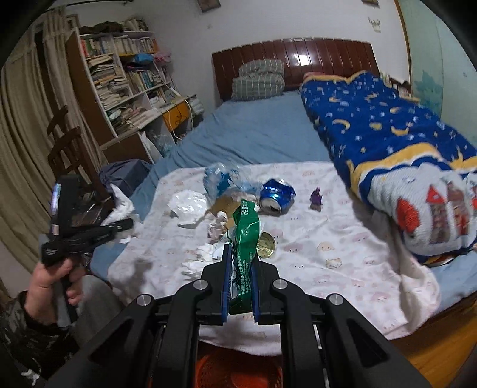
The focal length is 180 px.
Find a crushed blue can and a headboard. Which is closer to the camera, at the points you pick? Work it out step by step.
Crushed blue can: pixel (277, 194), depth ≈ 42.7 cm
Headboard: pixel (300, 57), depth ≈ 134.2 cm
Depths: 42.7 < 134.2
Closer to the camera: crushed blue can
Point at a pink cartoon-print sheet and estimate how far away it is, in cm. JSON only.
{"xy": [348, 249], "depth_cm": 31.1}
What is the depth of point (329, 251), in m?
0.324
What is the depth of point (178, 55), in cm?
156.5
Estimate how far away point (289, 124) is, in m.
0.886
